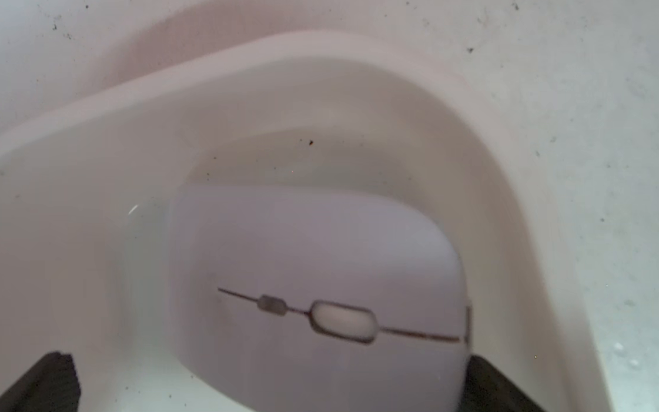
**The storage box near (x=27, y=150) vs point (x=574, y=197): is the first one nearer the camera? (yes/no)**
Yes

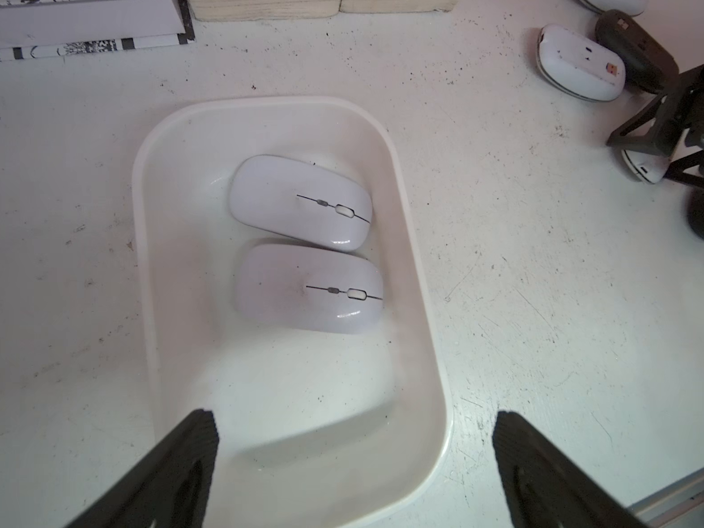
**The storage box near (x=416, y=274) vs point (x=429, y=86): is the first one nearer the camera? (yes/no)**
Yes

